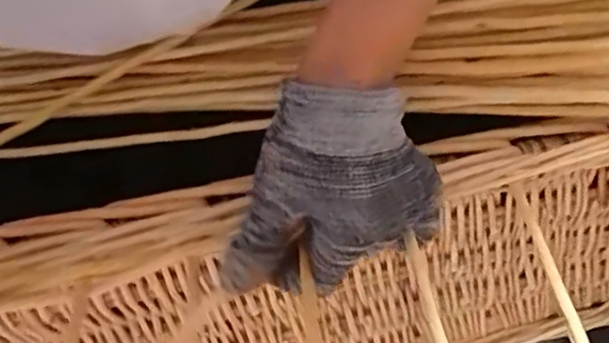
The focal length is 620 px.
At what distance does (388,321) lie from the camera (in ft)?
1.627

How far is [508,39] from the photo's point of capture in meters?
0.331

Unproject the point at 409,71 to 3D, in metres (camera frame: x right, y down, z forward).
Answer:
(0.059, -0.056, 0.337)

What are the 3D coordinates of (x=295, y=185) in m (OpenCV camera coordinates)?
(-0.003, 0.006, 0.291)

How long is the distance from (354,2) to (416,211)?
109 millimetres

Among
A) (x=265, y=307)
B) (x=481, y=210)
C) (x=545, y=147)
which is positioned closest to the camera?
(x=545, y=147)

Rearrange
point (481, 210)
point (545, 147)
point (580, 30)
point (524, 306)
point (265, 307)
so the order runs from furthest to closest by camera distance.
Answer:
point (524, 306), point (265, 307), point (481, 210), point (545, 147), point (580, 30)

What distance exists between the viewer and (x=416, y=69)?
1.110 ft

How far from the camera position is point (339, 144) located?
0.934 feet

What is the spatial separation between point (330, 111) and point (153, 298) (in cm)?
20.1

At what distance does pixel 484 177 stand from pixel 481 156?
0.013 metres

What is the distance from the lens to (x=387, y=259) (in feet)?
1.442

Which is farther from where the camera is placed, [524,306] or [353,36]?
[524,306]

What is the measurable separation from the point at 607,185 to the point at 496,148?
0.107 m

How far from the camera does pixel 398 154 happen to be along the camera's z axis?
0.995ft

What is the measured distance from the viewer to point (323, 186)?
0.287 metres

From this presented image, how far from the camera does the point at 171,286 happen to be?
41.3 centimetres

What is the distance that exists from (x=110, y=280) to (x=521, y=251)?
0.911 ft

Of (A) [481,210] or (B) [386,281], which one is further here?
(B) [386,281]

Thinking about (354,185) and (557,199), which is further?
(557,199)

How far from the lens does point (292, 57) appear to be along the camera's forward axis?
36.5 cm

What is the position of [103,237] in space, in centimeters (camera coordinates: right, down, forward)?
(-10.5, 3.4, 35.7)
